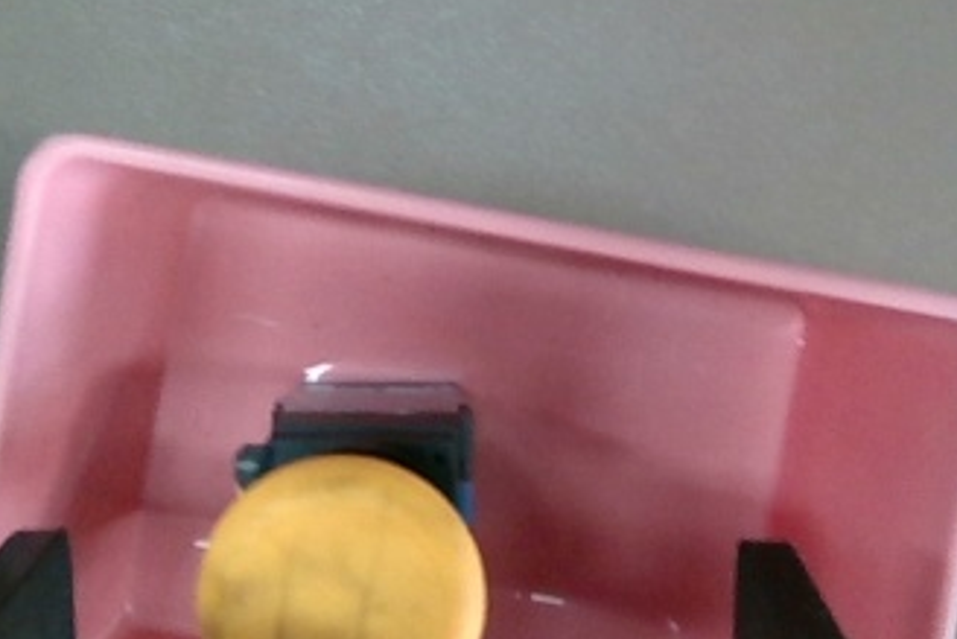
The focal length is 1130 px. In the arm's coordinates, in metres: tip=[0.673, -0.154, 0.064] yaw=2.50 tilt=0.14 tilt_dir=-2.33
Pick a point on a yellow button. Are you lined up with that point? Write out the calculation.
Yellow button: pixel (339, 599)
Going straight down, the gripper lands at: (414, 567)
Offset right in the picture ≈ -0.009 m
Offset up in the picture ≈ 0.002 m
Picture right, in the arm's axes = (cos(yaw), sin(yaw)) = (cos(2.50), sin(2.50)) = (-0.801, 0.598)
Picture up, in the arm's axes = (-sin(yaw), cos(yaw)) = (-0.598, -0.801)
Move = offset right * picture right + offset up * picture up = -0.009 * (-0.801, 0.598) + 0.002 * (-0.598, -0.801) = (0.006, -0.007) m
Goal = tip + move = (0.673, -0.154) + (0.006, -0.007) = (0.679, -0.161) m
Distance to move = sqrt(0.006^2 + (-0.007)^2) = 0.009 m
Lined up (within 0.02 m)? 0.009 < 0.02, so yes
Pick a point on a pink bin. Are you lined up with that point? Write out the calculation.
Pink bin: pixel (920, 447)
Going straight down, the gripper lands at: (414, 567)
Offset right in the picture ≈ 0.080 m
Offset up in the picture ≈ 0.013 m
Picture right, in the arm's axes = (cos(yaw), sin(yaw)) = (cos(2.50), sin(2.50)) = (-0.801, 0.598)
Picture up, in the arm's axes = (-sin(yaw), cos(yaw)) = (-0.598, -0.801)
Move = offset right * picture right + offset up * picture up = 0.080 * (-0.801, 0.598) + 0.013 * (-0.598, -0.801) = (-0.072, 0.037) m
Goal = tip + move = (0.673, -0.154) + (-0.072, 0.037) = (0.601, -0.117) m
Distance to move = sqrt((-0.072)^2 + 0.037^2) = 0.081 m
Lined up (within 0.02 m)? 0.081 >= 0.02, so no
